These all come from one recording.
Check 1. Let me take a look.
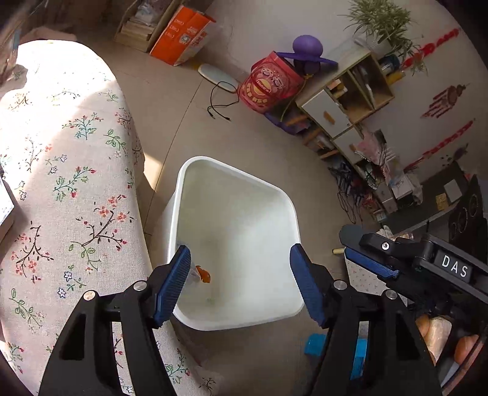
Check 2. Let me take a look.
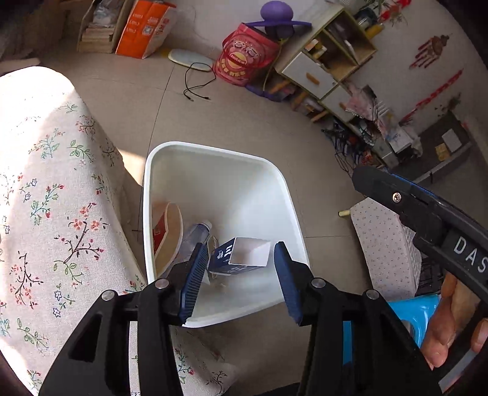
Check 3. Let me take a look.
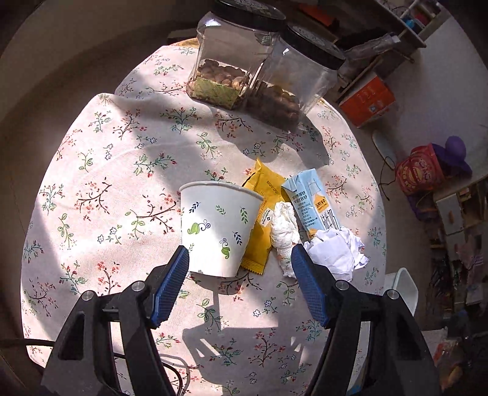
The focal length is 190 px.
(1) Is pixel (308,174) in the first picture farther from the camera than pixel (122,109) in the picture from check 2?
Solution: yes
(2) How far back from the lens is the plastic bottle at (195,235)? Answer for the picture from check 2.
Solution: 38.3 centimeters
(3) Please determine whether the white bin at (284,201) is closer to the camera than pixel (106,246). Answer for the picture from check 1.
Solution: no
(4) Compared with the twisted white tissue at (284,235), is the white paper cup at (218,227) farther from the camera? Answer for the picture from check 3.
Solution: no
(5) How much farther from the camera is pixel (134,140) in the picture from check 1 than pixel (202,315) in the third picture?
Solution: 9.5 centimeters
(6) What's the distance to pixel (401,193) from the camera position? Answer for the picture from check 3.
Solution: 90.3 centimeters
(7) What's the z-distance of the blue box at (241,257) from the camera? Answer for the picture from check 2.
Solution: 24.9 centimeters
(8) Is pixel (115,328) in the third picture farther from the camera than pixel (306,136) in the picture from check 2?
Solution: no
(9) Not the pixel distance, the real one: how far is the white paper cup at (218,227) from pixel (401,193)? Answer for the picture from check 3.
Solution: 132.3 centimeters
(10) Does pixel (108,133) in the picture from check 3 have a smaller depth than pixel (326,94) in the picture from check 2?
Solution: yes
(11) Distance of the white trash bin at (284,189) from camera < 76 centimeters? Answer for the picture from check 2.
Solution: yes
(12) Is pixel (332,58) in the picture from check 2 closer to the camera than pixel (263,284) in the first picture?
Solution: no
